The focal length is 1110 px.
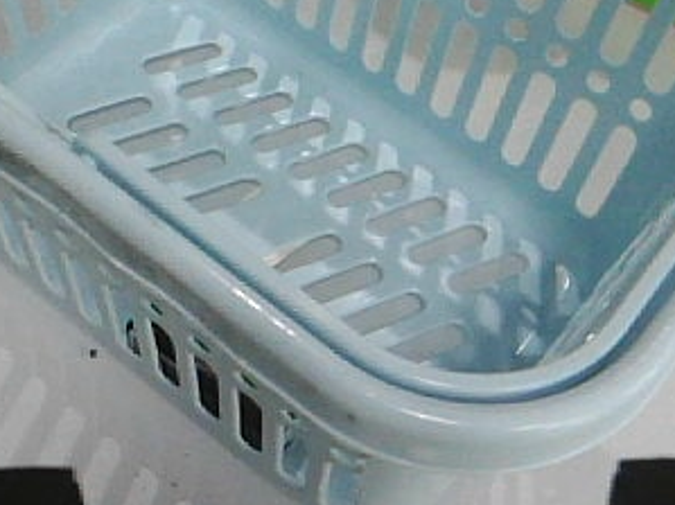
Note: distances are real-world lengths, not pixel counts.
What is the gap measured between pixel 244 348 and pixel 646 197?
0.23 metres

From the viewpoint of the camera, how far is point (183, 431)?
0.43m

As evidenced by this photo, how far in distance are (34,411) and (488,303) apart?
187 mm

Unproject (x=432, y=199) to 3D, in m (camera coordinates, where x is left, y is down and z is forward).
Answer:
(-0.042, -0.023, 0.488)

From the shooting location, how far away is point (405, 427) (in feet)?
0.78

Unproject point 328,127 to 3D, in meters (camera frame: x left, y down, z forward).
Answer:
(0.004, -0.057, 0.503)

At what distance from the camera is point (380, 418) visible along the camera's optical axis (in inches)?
9.40

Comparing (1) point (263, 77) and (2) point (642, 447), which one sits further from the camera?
(1) point (263, 77)

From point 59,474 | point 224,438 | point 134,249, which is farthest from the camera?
point 224,438

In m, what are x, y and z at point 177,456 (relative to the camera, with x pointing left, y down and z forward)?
(0.061, 0.077, 0.421)

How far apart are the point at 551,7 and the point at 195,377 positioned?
0.611 ft

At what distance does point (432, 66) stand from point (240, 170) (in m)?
0.09

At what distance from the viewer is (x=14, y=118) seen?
26.6 centimetres

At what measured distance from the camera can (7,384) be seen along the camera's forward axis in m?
0.43

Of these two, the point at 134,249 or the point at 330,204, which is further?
the point at 330,204

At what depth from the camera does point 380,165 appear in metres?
0.49

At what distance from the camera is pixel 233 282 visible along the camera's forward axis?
0.25m

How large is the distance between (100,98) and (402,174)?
0.14m

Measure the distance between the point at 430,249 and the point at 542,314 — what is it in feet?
0.18

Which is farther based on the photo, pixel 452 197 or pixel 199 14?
pixel 199 14

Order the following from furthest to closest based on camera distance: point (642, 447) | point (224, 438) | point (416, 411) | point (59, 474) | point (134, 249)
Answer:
point (642, 447) > point (224, 438) > point (134, 249) > point (416, 411) > point (59, 474)

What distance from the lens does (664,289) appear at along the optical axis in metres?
0.26

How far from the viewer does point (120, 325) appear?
39.8 centimetres
